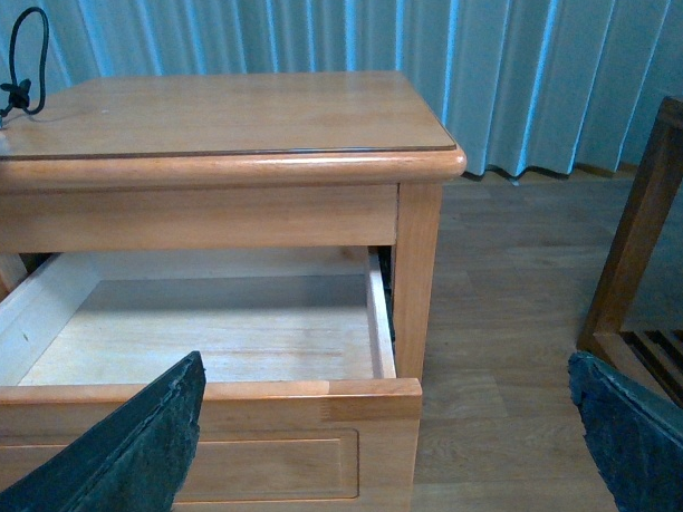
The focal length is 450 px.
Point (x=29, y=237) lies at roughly 39.8 cm from the camera.
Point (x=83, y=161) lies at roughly 35.7 cm from the camera.
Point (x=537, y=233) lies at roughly 132.4 cm from the camera.
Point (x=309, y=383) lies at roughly 27.5 cm from the camera.
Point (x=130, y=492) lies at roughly 7.3 cm from the camera.
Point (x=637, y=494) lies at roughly 7.7 cm from the camera.
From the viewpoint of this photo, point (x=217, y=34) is 131.4 cm away.
